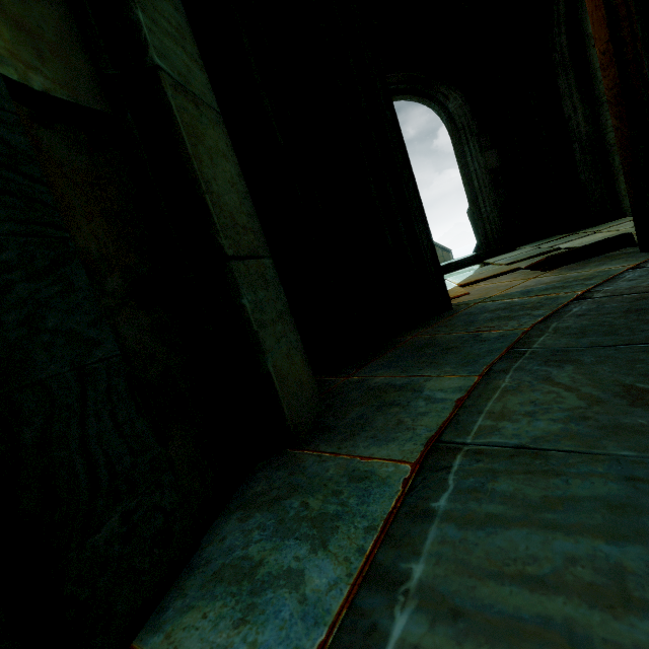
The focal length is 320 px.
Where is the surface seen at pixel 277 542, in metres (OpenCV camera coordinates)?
(-0.14, 0.64, 0.96)

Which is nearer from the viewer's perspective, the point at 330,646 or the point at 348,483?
the point at 330,646

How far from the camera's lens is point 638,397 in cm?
105

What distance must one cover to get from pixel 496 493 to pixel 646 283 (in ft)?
7.12

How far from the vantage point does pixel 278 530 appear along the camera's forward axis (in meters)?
1.00

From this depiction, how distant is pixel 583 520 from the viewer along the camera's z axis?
71 centimetres

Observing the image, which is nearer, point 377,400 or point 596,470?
point 596,470

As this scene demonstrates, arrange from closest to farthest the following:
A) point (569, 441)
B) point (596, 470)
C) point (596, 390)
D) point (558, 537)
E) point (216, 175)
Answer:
1. point (558, 537)
2. point (596, 470)
3. point (569, 441)
4. point (596, 390)
5. point (216, 175)

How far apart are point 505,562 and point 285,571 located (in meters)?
0.53

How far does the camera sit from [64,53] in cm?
113

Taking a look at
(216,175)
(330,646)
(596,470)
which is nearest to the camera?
(330,646)

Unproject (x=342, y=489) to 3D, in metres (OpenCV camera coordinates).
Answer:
(0.06, 0.56, 1.10)

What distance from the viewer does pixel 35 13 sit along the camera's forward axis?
106 centimetres

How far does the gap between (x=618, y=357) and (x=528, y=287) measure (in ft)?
6.68

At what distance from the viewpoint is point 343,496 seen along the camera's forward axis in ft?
3.47

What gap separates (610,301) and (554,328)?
47 cm

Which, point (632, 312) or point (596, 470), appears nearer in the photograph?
point (596, 470)

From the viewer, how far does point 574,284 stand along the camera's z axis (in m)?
2.68

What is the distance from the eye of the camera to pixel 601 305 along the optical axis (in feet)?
6.49

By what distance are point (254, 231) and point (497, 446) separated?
1.46 m

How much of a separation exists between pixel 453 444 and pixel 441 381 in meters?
0.58

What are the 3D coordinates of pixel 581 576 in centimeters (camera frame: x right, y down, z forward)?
(48, 47, 61)

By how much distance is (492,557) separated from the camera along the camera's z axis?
70 cm
